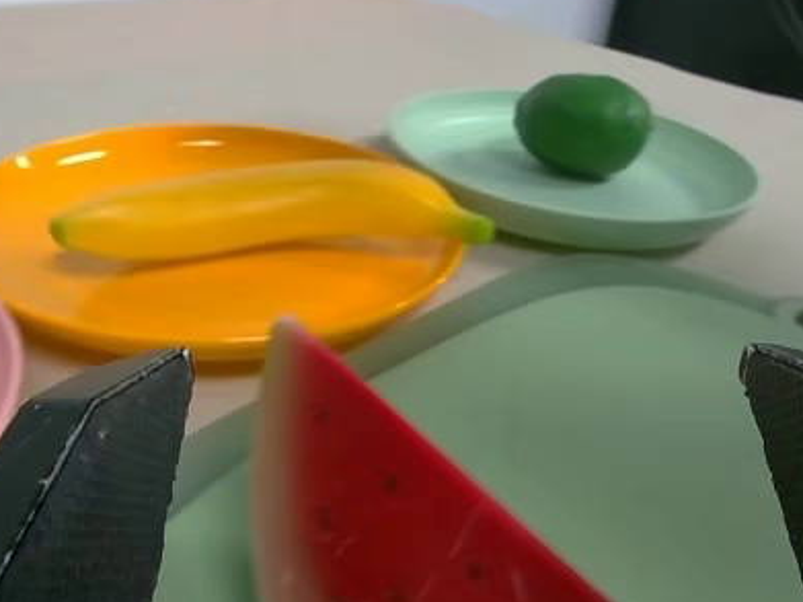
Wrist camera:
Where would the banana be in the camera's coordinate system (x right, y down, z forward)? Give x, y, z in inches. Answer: -2.0, -1.5, 12.4
